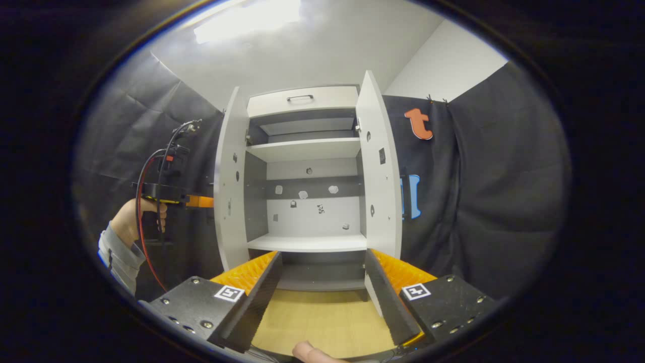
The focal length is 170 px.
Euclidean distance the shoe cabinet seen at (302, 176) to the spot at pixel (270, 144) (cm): 26.5
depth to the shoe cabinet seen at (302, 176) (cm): 76.7
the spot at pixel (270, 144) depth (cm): 55.1
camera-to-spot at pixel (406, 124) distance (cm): 76.2
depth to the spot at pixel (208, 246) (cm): 71.7
